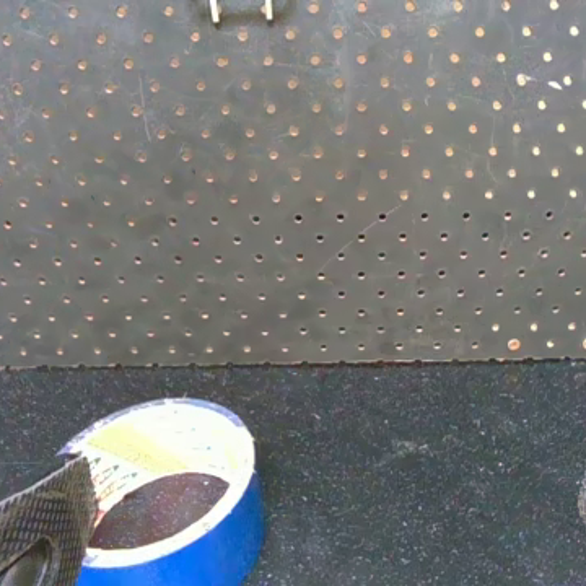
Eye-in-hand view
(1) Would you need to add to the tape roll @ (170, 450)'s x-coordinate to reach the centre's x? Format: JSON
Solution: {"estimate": "yes"}
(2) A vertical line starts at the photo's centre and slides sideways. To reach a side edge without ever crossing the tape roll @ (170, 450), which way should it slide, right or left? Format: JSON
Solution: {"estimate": "right"}
